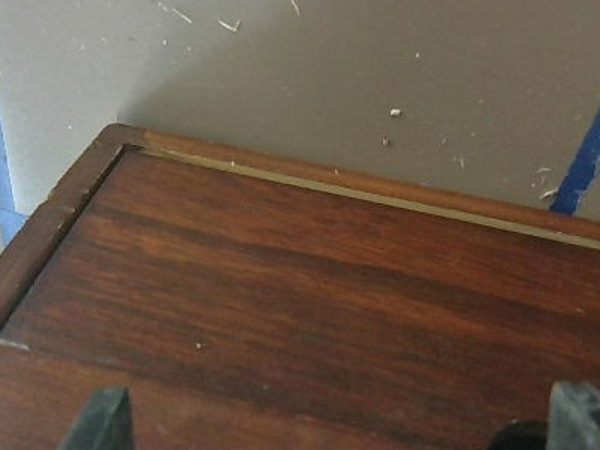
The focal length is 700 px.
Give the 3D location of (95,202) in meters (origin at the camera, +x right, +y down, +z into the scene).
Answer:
(-0.073, -0.008, 0.248)

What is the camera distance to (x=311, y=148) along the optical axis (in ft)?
0.897

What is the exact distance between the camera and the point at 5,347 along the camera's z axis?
0.197 meters

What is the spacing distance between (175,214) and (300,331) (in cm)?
6.6

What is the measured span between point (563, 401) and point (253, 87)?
0.167m

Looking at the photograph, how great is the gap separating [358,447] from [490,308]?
77 mm

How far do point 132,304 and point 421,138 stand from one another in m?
0.121

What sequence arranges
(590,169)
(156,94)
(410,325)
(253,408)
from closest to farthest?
(253,408) < (410,325) < (590,169) < (156,94)

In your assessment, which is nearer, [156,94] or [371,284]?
[371,284]

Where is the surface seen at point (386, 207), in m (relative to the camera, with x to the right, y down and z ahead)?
(0.032, -0.007, 0.260)

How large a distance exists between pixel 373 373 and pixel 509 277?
0.067m

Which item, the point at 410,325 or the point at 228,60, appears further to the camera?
the point at 228,60

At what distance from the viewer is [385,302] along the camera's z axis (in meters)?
0.227

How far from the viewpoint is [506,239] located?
0.839ft

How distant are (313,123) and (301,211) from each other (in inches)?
1.40

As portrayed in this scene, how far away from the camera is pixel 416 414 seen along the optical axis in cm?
19.6

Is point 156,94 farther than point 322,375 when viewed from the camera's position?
Yes

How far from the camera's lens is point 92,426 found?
125 millimetres

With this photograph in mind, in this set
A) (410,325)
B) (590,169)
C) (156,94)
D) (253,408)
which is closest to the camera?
(253,408)

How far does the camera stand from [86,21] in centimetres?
25.8

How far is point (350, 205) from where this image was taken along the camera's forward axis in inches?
10.21

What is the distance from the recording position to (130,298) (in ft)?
0.711

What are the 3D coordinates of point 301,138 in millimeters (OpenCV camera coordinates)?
(1, -34, 271)
